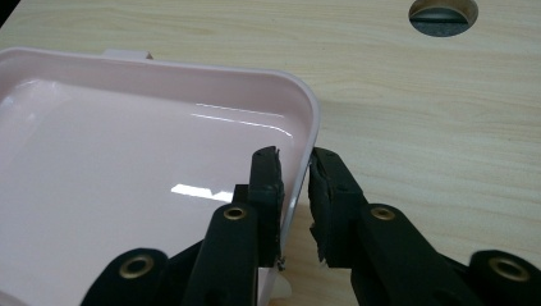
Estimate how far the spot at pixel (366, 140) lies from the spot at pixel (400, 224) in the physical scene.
0.145 m

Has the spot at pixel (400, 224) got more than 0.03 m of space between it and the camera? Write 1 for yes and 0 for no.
1

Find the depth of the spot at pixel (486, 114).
0.189 m

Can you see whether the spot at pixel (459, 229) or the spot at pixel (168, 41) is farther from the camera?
The spot at pixel (168, 41)

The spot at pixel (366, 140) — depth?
0.203 m

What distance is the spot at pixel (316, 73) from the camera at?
0.234 m

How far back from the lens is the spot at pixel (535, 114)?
0.182 m

